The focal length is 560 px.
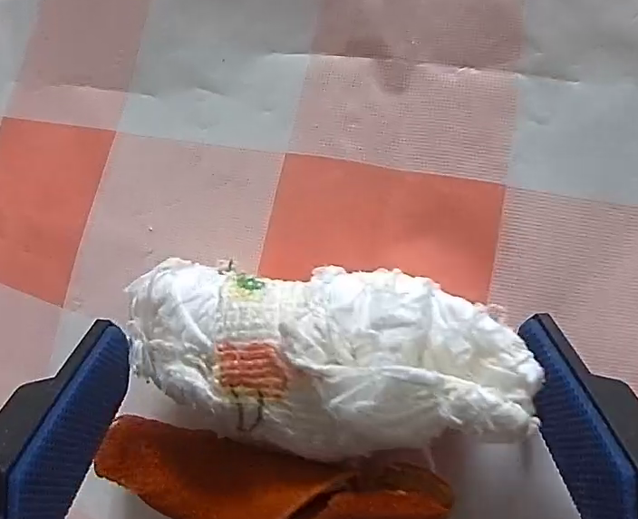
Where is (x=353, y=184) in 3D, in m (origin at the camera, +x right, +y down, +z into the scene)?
(0.009, -0.018, 0.137)

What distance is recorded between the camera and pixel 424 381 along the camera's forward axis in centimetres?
9.4

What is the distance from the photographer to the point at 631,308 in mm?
113

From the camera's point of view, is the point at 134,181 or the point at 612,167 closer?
the point at 612,167

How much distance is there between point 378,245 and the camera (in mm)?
132

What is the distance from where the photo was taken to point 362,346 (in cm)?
10.0

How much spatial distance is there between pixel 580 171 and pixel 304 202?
0.068m

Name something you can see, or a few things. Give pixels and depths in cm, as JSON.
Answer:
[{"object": "checked tablecloth", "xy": [425, 125], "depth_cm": 13.4}, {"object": "orange-brown scrap", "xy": [280, 497], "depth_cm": 10.9}]

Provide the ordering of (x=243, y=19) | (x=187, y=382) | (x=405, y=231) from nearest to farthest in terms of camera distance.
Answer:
(x=187, y=382) → (x=405, y=231) → (x=243, y=19)

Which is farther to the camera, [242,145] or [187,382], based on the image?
[242,145]

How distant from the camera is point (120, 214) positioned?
0.504 feet

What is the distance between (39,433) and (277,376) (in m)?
0.046

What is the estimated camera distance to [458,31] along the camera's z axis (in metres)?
0.134

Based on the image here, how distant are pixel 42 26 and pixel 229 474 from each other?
168 mm

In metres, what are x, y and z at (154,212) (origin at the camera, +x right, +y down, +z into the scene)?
(-0.046, -0.012, 0.151)

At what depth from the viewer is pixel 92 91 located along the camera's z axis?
16.5 centimetres

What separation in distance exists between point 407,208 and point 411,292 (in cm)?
3.3

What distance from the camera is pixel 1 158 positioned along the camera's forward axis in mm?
172
